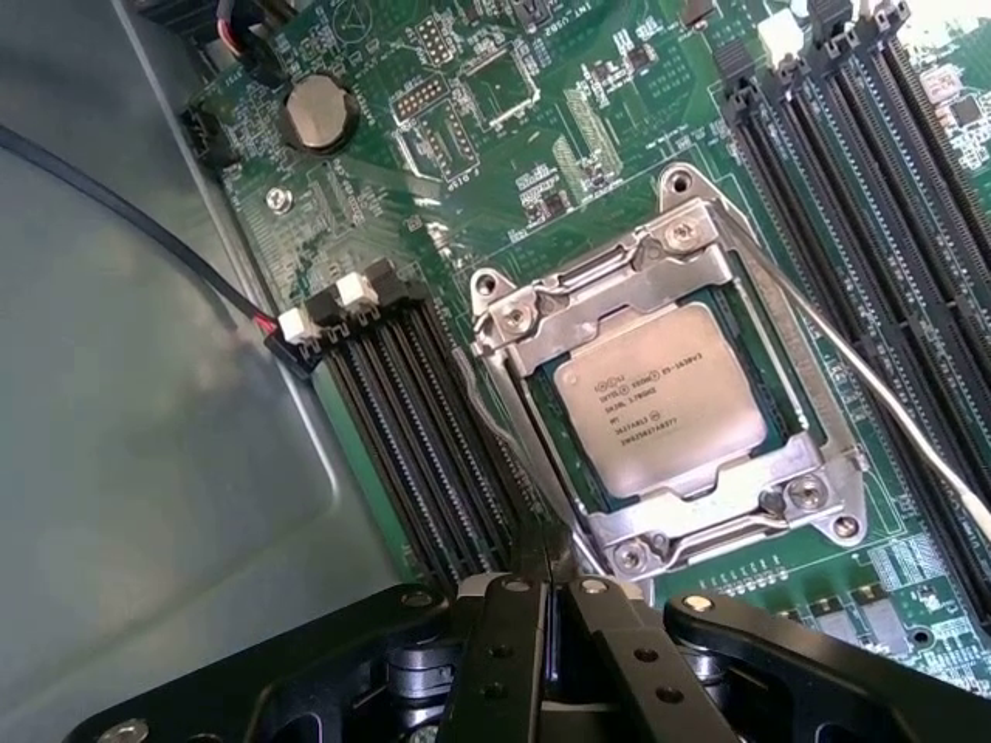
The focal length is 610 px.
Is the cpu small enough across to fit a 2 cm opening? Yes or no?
no
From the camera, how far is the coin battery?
about 17 cm
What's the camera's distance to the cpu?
about 15 cm
